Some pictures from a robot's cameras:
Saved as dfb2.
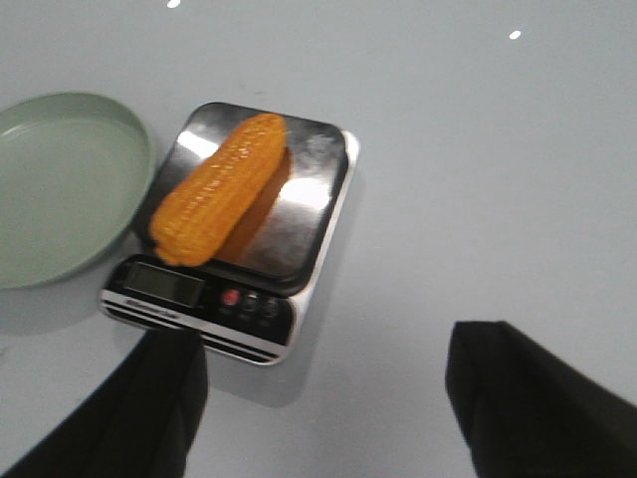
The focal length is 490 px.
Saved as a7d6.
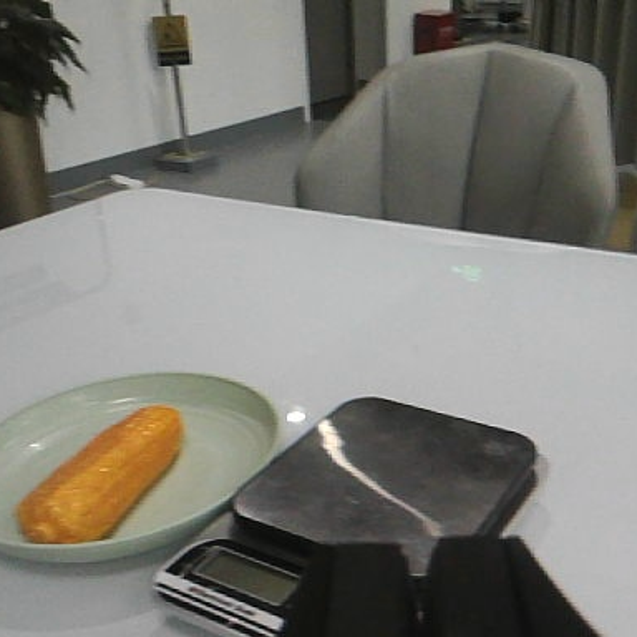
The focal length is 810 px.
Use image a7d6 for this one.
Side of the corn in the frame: left.
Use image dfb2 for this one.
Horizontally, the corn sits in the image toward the left.
